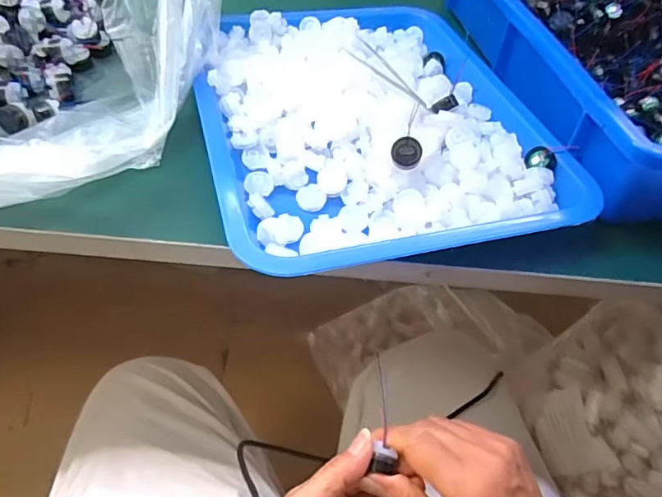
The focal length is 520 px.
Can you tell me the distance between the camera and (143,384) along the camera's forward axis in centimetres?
53.7

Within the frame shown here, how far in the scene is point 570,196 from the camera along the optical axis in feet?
1.206

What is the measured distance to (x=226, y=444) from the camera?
0.496m

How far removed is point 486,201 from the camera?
0.361 m

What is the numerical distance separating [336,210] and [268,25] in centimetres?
22.9

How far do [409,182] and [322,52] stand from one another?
0.577 ft

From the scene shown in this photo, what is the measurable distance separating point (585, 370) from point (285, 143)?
49.5 centimetres

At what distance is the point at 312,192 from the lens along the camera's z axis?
1.227 ft

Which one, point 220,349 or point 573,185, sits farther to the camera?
point 220,349

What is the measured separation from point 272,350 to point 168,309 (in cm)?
28.6

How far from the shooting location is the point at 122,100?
0.415 metres

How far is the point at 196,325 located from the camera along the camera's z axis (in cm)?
117.9

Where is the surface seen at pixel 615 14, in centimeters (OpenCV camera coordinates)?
(27.4, -22.5, 49.7)

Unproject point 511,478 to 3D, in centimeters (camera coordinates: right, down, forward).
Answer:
(10.2, 13.0, 29.3)

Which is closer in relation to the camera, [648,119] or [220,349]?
[648,119]

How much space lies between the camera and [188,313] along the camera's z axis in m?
1.203

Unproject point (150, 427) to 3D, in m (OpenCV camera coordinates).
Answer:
(-0.172, 0.171, 0.496)

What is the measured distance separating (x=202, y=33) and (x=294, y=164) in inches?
5.73

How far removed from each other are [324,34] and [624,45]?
0.290 meters

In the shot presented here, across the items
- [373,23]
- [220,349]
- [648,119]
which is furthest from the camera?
[220,349]

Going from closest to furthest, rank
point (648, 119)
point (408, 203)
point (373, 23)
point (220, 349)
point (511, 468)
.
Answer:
point (511, 468), point (408, 203), point (648, 119), point (373, 23), point (220, 349)

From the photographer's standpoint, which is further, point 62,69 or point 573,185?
point 62,69

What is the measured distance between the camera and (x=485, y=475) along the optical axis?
0.287m
